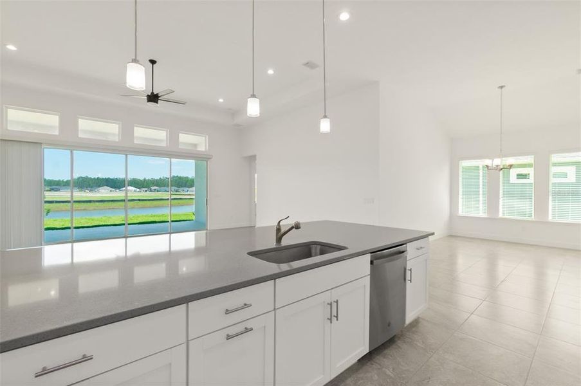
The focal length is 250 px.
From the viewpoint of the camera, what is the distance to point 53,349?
29.8 inches

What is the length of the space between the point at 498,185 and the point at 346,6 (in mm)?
6574

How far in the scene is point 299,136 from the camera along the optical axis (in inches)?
258

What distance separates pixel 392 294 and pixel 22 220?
7044 mm

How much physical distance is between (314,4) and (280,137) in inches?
167

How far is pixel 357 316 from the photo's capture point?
177 cm

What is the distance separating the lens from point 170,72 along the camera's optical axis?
4.89 meters

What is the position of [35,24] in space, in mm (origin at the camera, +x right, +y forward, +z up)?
(-3535, 3461, 2337)

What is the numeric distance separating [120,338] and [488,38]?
5.07 m

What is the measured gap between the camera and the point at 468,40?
11.8 feet

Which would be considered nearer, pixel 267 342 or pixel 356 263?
pixel 267 342

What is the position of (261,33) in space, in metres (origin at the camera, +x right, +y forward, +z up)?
(-0.41, 3.56, 2.26)

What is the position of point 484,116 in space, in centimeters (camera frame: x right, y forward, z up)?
(491, 634, 193)

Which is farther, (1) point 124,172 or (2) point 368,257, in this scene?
(1) point 124,172

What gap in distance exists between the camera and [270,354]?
50.9 inches

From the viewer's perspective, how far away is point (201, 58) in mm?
4363

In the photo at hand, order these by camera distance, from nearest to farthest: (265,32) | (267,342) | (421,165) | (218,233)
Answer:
(267,342), (218,233), (265,32), (421,165)

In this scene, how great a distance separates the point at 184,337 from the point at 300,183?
5.60m

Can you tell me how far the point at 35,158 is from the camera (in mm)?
5246

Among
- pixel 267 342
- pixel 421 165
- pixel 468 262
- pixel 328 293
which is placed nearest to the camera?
pixel 267 342

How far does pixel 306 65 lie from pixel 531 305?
468cm

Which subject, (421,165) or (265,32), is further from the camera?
(421,165)

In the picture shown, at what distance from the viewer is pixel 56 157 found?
5.55 m
